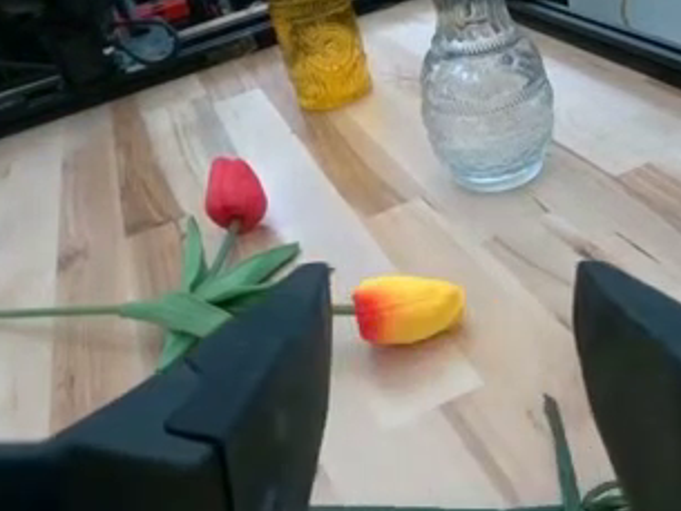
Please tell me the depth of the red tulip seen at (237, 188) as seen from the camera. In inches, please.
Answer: 16.2 in, roughly.
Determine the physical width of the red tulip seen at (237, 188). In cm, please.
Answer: Maybe 3.4 cm.
